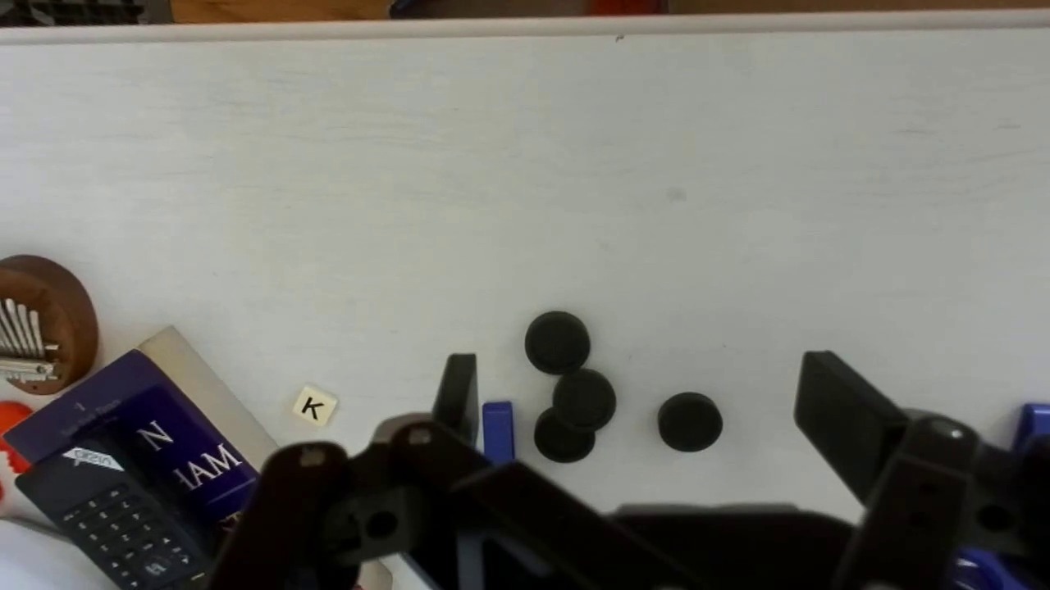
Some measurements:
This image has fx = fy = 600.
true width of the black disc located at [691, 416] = 3.0 cm
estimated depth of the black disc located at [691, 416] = 29.3 cm
